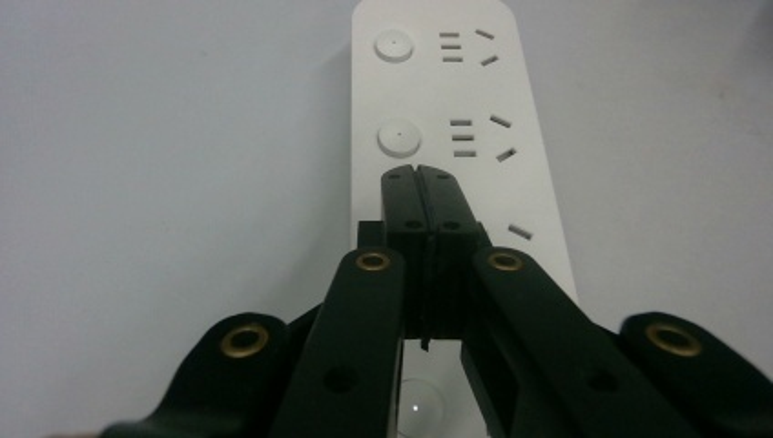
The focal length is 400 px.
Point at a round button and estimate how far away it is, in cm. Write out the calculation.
Pixel: (400, 139)
Edge pixels: (378, 138), (420, 138)
Size in the image = 420 - 378 = 42 px
Physical size ≈ 1.5 cm
Depth = focal length × physical size / size in the image = 400 × 1.5 / 42 = 14.3 cm
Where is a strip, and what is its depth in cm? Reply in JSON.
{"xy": [456, 90], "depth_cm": 14.9}
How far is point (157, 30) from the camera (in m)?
0.196
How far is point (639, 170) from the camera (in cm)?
17.3
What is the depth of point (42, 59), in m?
0.187
